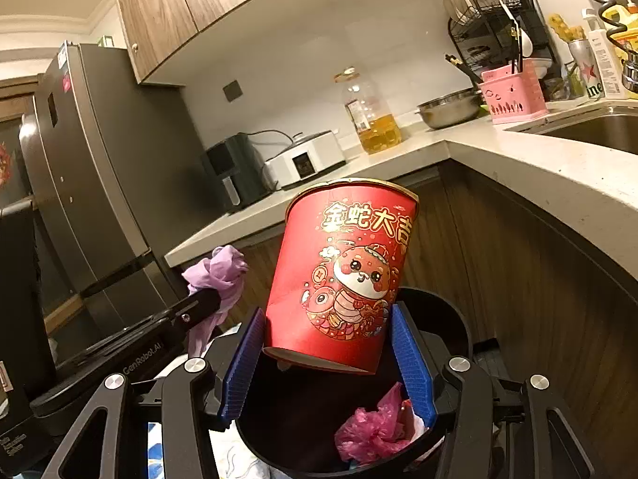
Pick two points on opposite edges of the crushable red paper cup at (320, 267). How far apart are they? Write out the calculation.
Real size ≈ 5.6 cm
Endpoints: (279, 257), (398, 287)
Size in pixels = sqrt((398 - 279)^2 + (287 - 257)^2) = 123 px
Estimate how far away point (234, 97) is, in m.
1.226
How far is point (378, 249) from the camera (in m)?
0.119
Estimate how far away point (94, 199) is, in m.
0.754
